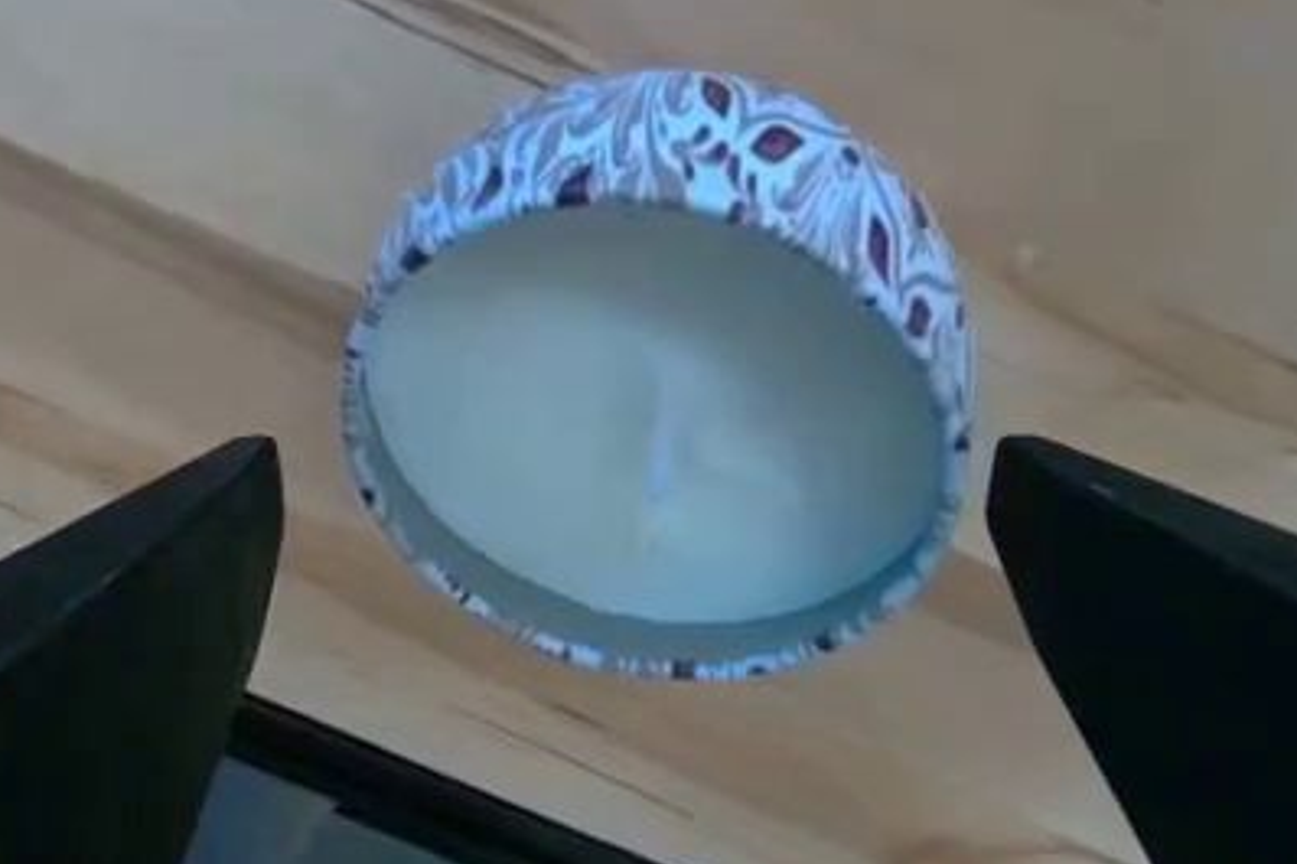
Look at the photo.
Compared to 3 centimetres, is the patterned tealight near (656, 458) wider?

Yes

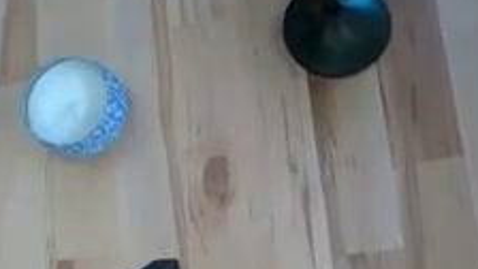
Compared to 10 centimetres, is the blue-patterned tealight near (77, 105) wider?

No

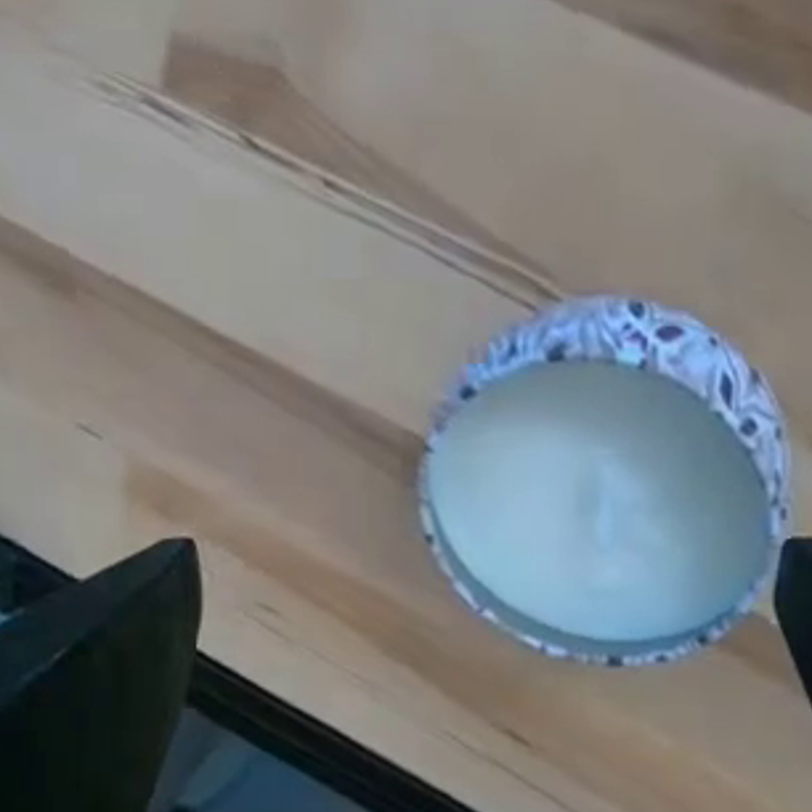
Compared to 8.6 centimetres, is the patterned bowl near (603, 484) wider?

No

